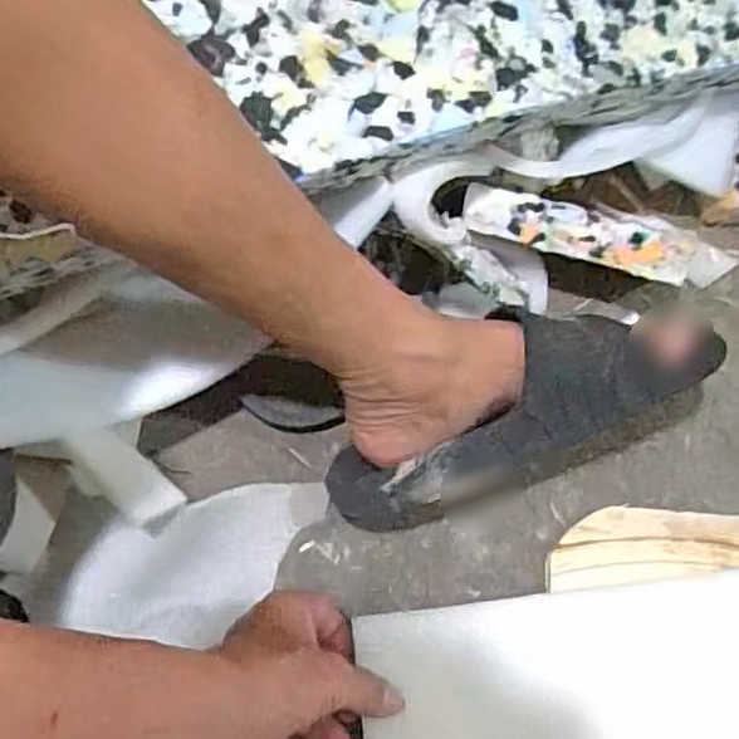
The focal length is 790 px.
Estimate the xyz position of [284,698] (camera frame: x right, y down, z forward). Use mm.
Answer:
(-39, 152, 364)

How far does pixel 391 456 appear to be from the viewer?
1.695ft

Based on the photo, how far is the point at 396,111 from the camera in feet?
1.49

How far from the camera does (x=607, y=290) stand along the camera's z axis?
24.40 inches

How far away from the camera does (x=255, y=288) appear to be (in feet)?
1.27

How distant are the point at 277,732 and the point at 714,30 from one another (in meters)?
0.53

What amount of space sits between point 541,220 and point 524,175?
3.4 centimetres

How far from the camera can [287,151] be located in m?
0.43

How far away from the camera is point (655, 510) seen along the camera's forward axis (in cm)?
54.4

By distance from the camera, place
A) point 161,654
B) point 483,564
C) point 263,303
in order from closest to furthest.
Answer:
point 161,654 → point 263,303 → point 483,564

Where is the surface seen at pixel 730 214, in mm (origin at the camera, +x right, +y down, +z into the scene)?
(290, -124, 632)

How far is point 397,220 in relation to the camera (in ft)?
1.62

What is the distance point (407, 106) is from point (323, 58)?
0.06m

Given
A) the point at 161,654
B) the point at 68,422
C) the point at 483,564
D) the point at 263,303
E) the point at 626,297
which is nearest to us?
the point at 161,654

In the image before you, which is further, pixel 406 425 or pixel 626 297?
pixel 626 297

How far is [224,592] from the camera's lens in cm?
52.7

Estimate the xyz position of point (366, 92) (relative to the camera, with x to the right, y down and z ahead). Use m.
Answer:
(-0.002, -0.159, 0.452)

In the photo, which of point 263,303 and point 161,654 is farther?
point 263,303

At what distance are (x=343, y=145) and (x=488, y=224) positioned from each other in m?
0.15

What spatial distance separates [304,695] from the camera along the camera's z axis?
1.227ft

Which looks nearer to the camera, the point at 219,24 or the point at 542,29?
the point at 219,24

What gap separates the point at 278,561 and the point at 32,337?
216 millimetres

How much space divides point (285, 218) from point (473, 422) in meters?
0.19
